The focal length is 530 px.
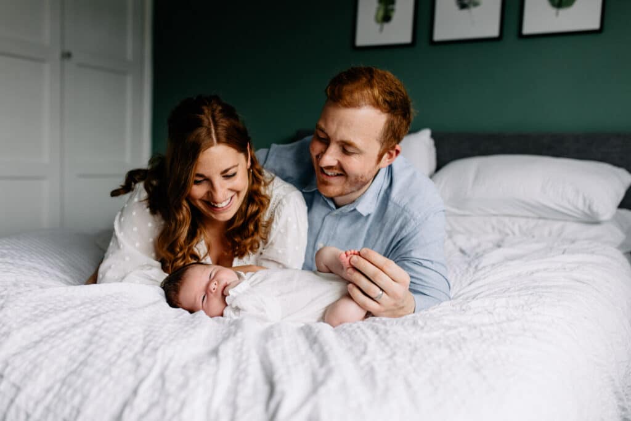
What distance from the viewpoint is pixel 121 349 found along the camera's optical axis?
0.92 meters

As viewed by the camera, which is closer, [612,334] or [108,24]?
[612,334]

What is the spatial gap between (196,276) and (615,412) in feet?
3.43

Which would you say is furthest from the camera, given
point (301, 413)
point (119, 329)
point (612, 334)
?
point (612, 334)

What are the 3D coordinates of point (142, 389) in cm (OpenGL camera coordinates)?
(-27, -28, -83)

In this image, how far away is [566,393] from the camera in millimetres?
978

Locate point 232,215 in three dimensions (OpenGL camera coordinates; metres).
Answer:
(-0.24, -0.01, -1.57)

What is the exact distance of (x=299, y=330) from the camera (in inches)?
40.8

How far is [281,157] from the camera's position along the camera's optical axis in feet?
6.44

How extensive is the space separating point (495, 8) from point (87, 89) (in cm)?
280

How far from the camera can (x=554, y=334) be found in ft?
3.68

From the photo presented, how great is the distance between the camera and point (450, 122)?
3.14 m

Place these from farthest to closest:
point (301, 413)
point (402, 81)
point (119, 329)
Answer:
point (402, 81)
point (119, 329)
point (301, 413)

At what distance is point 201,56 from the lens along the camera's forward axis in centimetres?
409

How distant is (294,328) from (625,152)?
2213 mm

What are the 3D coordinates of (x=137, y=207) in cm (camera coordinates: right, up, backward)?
(-53, 1, -158)

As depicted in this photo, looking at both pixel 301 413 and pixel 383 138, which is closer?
pixel 301 413

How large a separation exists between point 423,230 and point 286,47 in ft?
8.41

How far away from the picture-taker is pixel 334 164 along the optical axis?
1.54 m

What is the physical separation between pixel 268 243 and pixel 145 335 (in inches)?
27.4

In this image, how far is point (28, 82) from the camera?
11.4 ft

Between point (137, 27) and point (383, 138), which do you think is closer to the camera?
point (383, 138)

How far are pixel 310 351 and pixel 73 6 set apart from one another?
12.1 ft
